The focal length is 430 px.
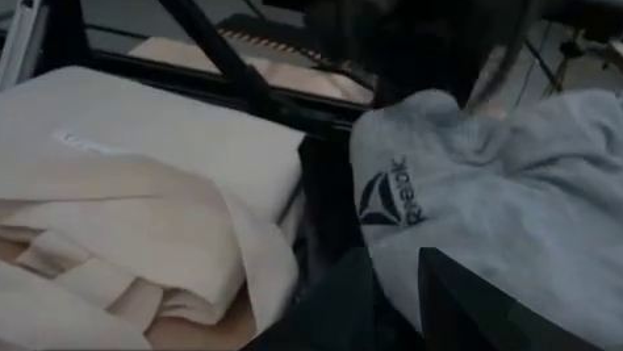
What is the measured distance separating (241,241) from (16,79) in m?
0.316

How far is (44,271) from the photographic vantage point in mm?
299

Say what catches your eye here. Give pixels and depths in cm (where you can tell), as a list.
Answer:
- Reebok logo [380, 200]
- tote bag [104, 203]: 33.8 cm

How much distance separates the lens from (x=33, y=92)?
430mm

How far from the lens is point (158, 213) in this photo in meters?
0.328

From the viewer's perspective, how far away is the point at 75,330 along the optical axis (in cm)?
23.4

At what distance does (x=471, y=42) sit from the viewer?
9.79 inches

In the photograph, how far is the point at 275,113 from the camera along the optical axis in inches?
18.72

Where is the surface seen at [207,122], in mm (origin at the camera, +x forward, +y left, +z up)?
(409, 96, 48)

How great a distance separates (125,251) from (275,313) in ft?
0.377

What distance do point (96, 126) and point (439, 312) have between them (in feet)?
1.253

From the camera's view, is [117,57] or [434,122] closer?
[434,122]

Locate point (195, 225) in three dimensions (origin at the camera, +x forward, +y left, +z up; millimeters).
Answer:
(313, 82, -36)

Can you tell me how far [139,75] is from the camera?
0.526 m

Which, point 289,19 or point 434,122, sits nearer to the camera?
point 434,122

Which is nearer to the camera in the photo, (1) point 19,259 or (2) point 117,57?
(1) point 19,259

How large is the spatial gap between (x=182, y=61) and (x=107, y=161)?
272 millimetres

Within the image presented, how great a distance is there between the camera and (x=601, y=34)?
72.5 centimetres
